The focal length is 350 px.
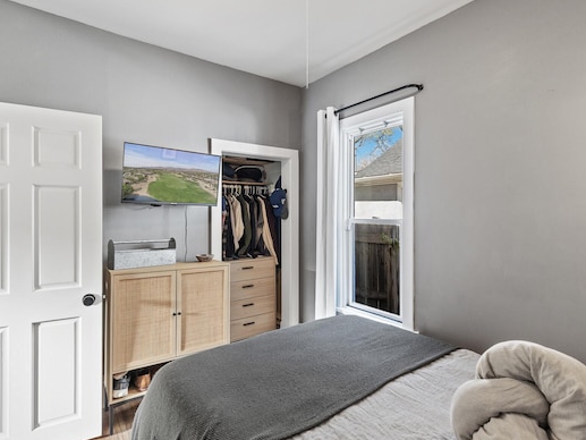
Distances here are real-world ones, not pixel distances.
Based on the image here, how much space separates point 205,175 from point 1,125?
1189 mm

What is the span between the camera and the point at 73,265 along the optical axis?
2152 millimetres

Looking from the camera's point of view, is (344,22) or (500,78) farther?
(344,22)

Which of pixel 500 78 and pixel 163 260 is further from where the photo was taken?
pixel 163 260

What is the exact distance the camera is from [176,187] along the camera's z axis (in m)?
2.52

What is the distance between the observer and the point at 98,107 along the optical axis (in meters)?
2.47

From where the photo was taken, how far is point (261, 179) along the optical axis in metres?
3.88

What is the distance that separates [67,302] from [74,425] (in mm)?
752

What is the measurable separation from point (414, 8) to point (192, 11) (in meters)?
1.41

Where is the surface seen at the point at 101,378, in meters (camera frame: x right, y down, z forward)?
(-1.20, 0.99, 2.24)

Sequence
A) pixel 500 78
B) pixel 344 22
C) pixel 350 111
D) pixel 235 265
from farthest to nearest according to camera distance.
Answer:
pixel 235 265 > pixel 350 111 > pixel 344 22 > pixel 500 78

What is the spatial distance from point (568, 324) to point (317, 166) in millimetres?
2023

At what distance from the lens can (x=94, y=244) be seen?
7.21 ft

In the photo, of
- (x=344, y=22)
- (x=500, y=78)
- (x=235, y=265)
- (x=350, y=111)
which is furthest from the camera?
(x=235, y=265)

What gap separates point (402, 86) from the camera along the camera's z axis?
2.39m

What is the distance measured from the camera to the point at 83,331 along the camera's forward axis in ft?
7.12

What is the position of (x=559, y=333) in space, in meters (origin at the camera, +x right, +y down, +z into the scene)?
(1.31, 0.56, 1.66)

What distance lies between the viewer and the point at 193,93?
286 cm

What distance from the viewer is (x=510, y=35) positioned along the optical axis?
183 cm

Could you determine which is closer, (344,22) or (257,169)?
(344,22)

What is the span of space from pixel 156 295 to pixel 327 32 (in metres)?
2.18

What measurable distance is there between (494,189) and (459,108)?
548 mm

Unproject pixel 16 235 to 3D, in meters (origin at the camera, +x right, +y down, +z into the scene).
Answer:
(-1.55, 0.08, 1.99)
